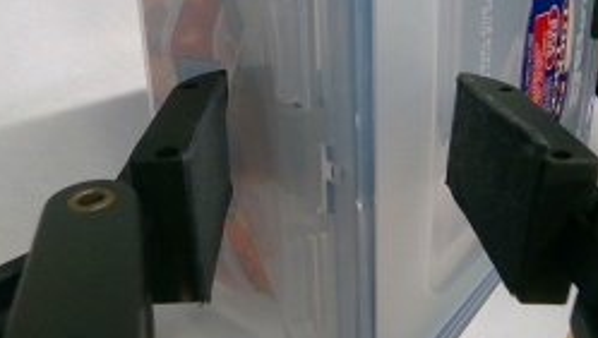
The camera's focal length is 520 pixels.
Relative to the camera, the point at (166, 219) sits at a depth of 3.3 in.
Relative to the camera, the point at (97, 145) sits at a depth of 6.3 in.
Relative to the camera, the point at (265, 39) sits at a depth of 4.0 in.
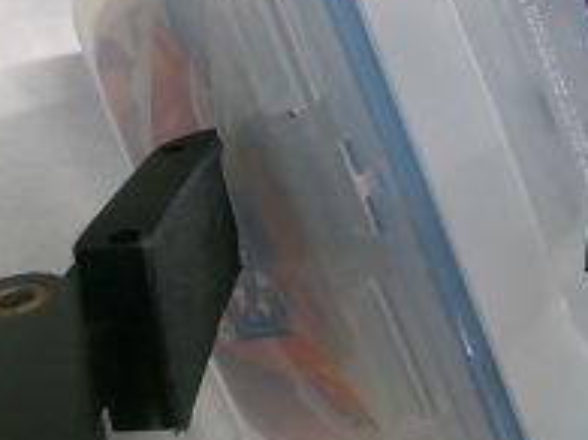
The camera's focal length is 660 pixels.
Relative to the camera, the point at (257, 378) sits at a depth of 4.9 in.
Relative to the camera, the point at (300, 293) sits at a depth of 3.9 in.
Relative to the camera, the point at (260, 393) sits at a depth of 5.1 in.
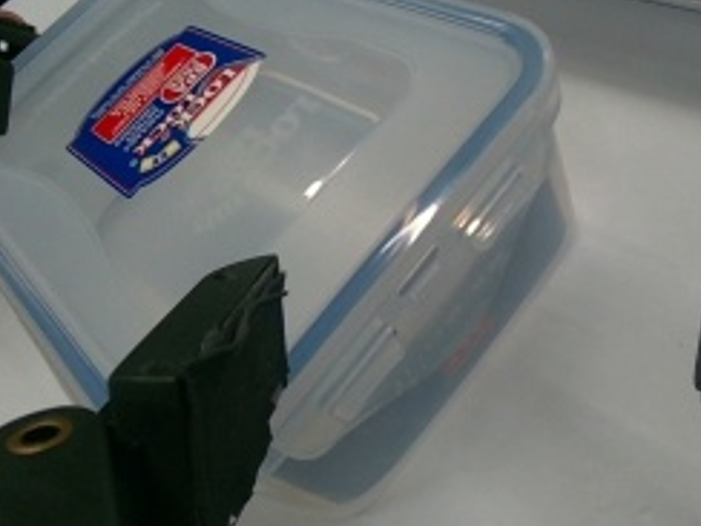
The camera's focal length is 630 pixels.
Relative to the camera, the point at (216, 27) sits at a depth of 7.4 in.
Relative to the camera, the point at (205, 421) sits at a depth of 2.8 in.
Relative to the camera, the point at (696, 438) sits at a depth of 5.5 in.
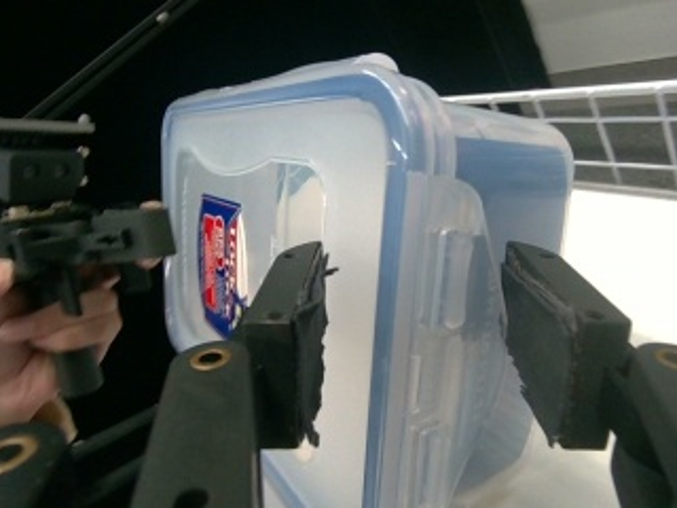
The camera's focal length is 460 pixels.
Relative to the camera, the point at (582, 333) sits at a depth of 2.6 in.
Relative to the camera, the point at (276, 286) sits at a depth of 3.2 in.
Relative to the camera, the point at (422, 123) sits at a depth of 3.3 in.
